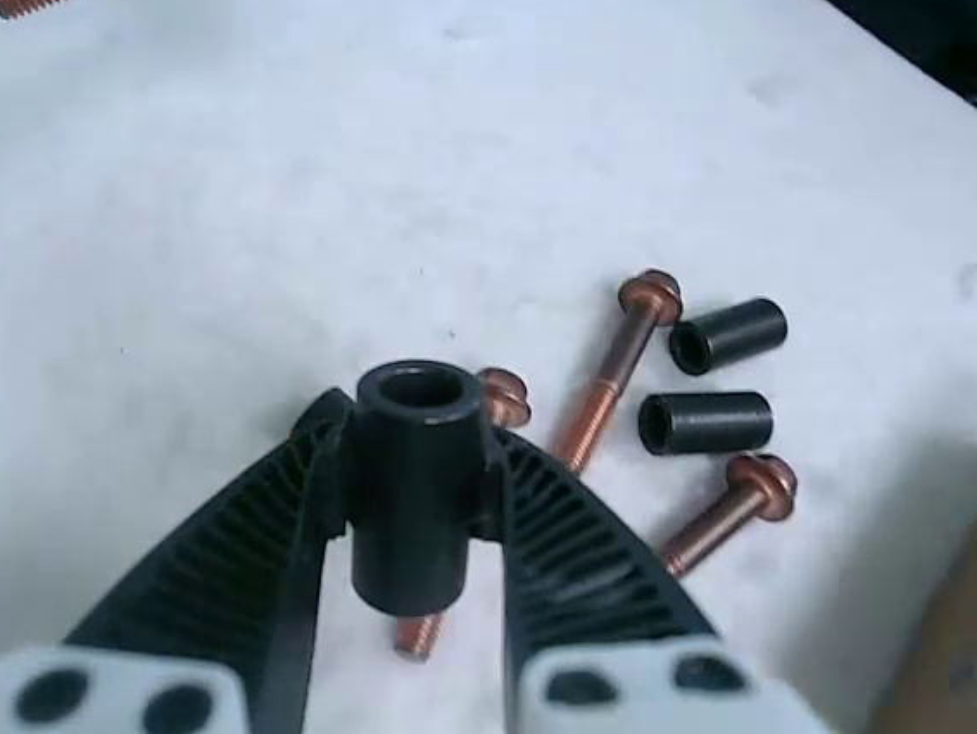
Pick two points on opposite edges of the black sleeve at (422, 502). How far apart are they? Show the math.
Real size ≈ 4.2 cm
Opposite edges: (422, 361), (422, 615)
Size in the image = 615 - 361 = 254 px
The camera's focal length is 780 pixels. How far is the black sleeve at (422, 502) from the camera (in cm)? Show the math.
Distance = focal length × real size / size in the image = 780 × 4.2 / 254 = 12.9 cm
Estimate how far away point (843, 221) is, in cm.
32.3
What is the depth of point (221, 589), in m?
0.09
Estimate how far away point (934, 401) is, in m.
0.28
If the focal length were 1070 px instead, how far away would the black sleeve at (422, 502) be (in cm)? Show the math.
Distance = focal length × real size / size in the image = 1070 × 4.2 / 254 = 17.7 cm
